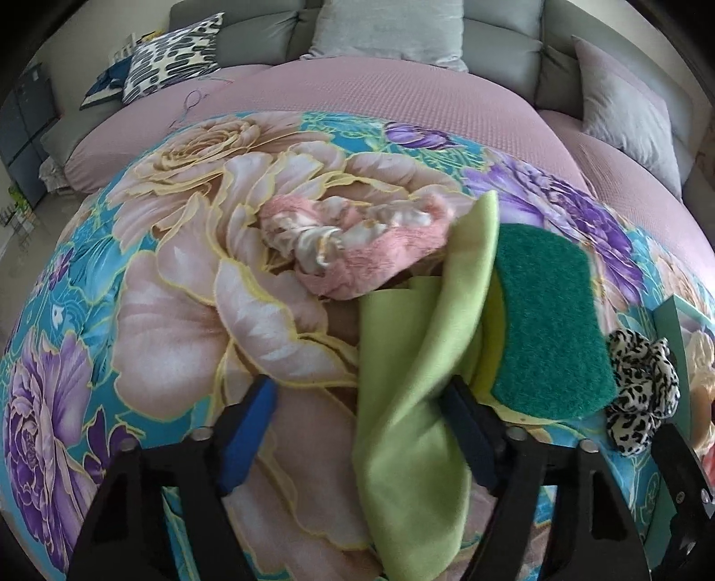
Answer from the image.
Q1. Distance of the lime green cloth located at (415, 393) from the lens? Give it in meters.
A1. 0.094

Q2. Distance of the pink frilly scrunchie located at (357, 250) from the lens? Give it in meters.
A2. 0.110

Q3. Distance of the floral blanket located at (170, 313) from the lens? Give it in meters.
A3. 0.127

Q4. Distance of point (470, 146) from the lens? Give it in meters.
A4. 0.225

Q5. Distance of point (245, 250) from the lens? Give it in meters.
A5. 0.147

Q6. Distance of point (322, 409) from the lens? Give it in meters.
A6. 0.113

